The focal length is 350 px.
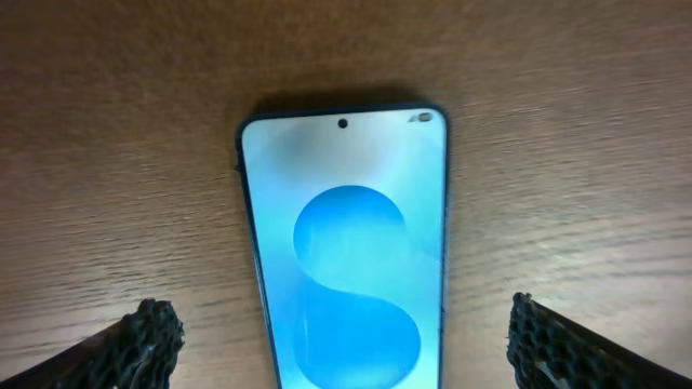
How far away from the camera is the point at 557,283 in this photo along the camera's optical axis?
0.157 meters

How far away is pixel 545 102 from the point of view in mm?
131

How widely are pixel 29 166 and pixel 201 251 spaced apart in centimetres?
6.9

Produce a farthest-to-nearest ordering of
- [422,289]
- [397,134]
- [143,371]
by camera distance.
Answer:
[422,289], [397,134], [143,371]

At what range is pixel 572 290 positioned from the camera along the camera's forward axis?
0.158 m

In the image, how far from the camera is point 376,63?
0.124m

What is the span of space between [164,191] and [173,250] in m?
0.025

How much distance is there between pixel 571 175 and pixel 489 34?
0.217 feet

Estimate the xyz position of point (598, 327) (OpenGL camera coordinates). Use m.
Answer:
(0.120, -0.063, -0.166)

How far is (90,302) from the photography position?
0.148 metres

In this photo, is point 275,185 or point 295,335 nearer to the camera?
point 275,185

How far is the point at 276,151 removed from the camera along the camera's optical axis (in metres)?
0.121

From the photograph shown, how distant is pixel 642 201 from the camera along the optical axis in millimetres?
146

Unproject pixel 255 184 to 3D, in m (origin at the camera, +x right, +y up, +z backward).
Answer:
(-0.032, 0.004, -0.125)

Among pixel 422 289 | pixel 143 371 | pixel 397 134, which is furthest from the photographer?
pixel 422 289

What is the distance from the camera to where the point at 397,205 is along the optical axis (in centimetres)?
13.0

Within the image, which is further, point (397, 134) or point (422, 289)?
point (422, 289)

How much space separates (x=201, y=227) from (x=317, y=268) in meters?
0.049

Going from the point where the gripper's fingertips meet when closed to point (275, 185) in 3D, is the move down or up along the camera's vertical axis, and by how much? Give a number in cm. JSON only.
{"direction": "up", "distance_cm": 3.7}

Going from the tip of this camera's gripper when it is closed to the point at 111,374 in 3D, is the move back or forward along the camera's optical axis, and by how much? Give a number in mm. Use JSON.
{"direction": "back", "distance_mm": 25}

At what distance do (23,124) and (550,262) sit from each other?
0.214 meters

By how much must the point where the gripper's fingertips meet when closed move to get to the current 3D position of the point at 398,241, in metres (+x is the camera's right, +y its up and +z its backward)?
(0.021, 0.016, -0.039)

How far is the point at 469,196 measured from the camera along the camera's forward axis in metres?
0.141

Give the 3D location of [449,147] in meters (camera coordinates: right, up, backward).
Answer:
(0.037, 0.018, -0.128)

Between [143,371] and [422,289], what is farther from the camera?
[422,289]

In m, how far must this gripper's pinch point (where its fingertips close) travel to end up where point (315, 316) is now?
0.053

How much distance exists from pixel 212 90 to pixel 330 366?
12.4 cm
